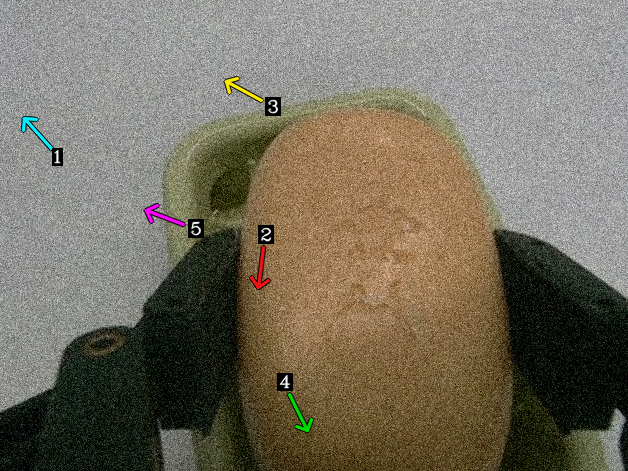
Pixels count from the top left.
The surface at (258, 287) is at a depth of 8.1 centimeters.
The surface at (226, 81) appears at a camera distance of 17.1 centimeters.
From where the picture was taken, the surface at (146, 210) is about 14.9 centimeters away.
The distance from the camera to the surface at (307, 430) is 7.1 centimeters.
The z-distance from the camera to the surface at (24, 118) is 16.5 centimeters.
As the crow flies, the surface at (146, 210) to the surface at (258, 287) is 8.4 centimeters.
